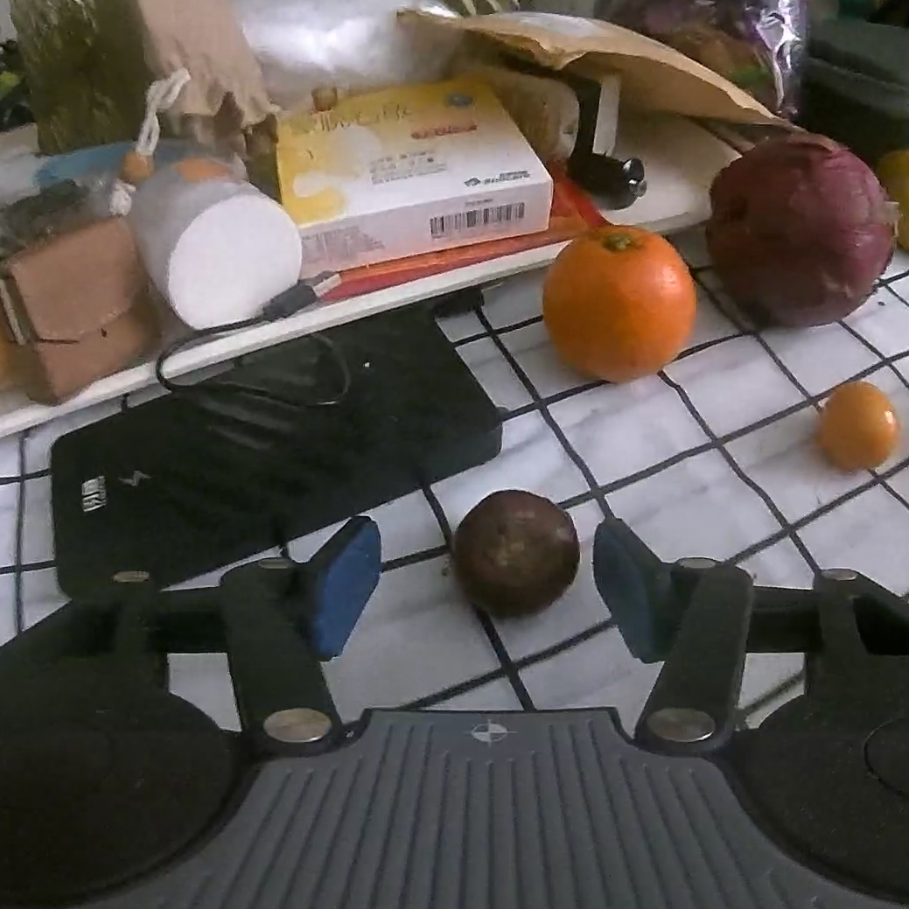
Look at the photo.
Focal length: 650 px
The dark brown round fruit seen at (514, 548) — how wide is it in reality, in cm? Format: JSON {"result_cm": 3.3}
From where this photo was taken, how far away is the black case seen at (174, 489), in cm? Format: JSON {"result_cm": 17.9}
If you measured from the camera, would the cluttered tray or the dark brown round fruit seen at (514, 548) be closer? Format: JSON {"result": "dark brown round fruit"}
Let me know the depth of the tiny orange seen at (859, 426). Give it in cm. Format: JSON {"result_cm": 18.5}
Work out how far the dark brown round fruit seen at (514, 548) is from the cluttered tray seen at (679, 153). Give it in cm. Format: JSON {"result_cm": 25.4}
